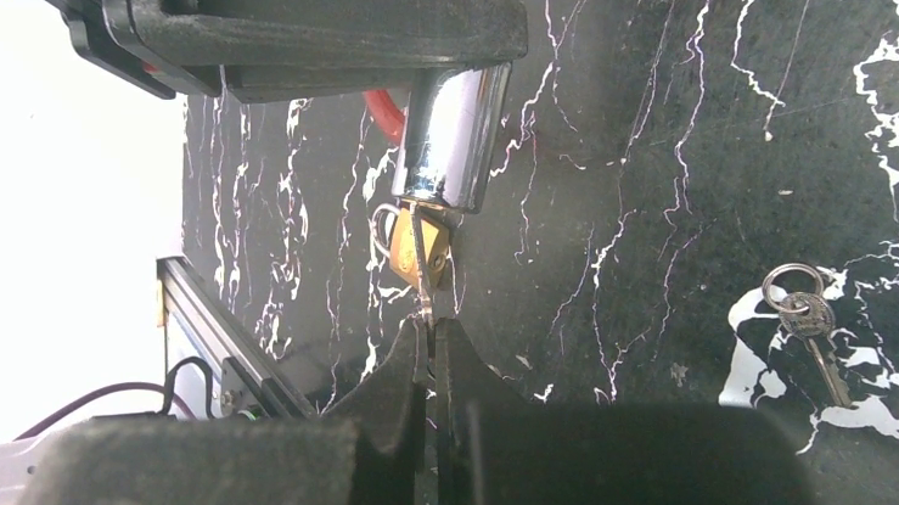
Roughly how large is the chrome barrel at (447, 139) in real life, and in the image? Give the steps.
Actual span ≈ 3.4 cm
Opposite edges: (433, 207), (463, 71)
Span in the image = sqrt((463 - 433)^2 + (207 - 71)^2) = 139 px
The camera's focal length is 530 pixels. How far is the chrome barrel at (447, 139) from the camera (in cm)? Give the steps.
Depth = focal length * actual span / span in the image = 530 * 3.4 / 139 = 13.0 cm
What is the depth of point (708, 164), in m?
0.172
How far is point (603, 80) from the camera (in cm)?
19.6
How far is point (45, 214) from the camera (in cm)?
56.5
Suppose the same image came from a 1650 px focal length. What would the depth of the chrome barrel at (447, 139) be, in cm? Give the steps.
Depth = focal length * actual span / span in the image = 1650 * 3.4 / 139 = 40.4 cm
